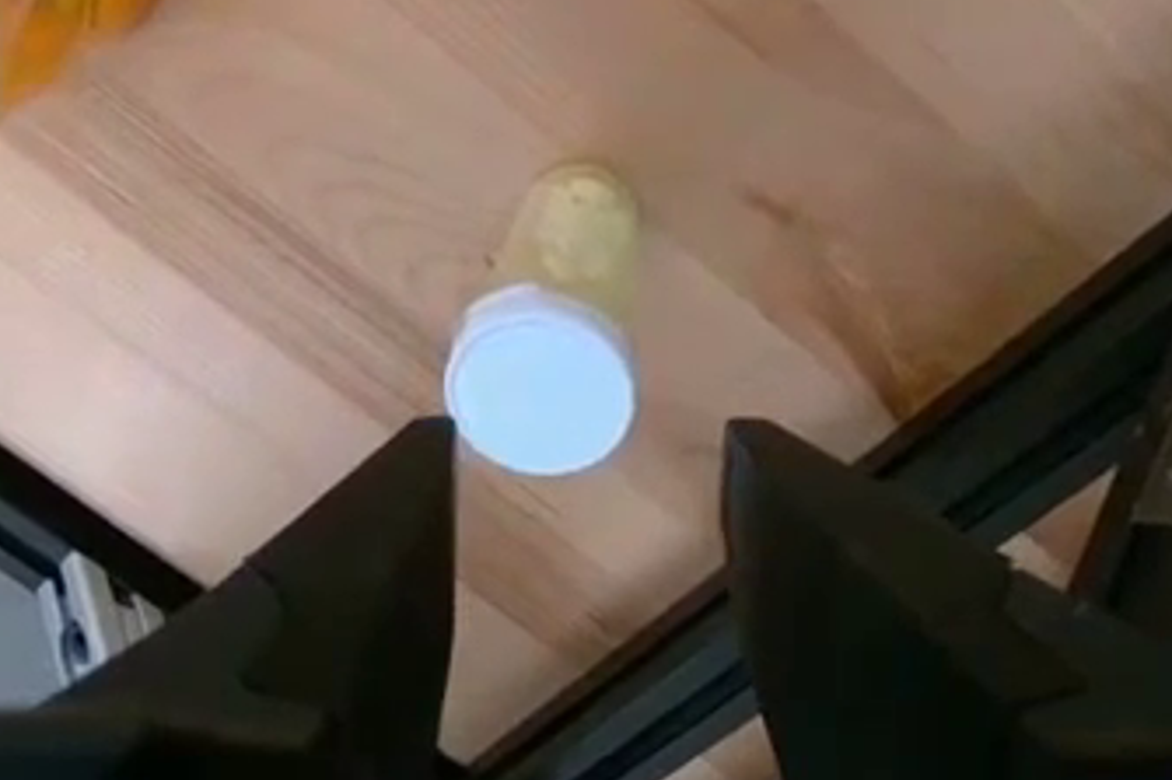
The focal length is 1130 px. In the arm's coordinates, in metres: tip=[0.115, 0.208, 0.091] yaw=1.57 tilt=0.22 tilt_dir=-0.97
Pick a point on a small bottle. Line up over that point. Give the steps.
Small bottle: pixel (544, 355)
Going straight down, the gripper lands at: (662, 114)
Error right in the picture ≈ -0.012 m
Error up in the picture ≈ -0.012 m
Picture right, in the arm's axes = (cos(yaw), sin(yaw)) = (cos(1.57), sin(1.57)) = (0.001, 1.000)
Picture up, in the arm's axes = (-sin(yaw), cos(yaw)) = (-1.000, 0.001)
Move = error right * picture right + error up * picture up = -0.012 * (0.001, 1.000) + (-0.012) * (-1.000, 0.001) = (0.012, -0.012) m
Goal = tip + move = (0.115, 0.208) + (0.012, -0.012) = (0.127, 0.196) m
Distance to move = sqrt(0.012^2 + (-0.012)^2) = 0.017 m
Lined up before moving (within 0.02 m)? 0.017 < 0.02, so yes
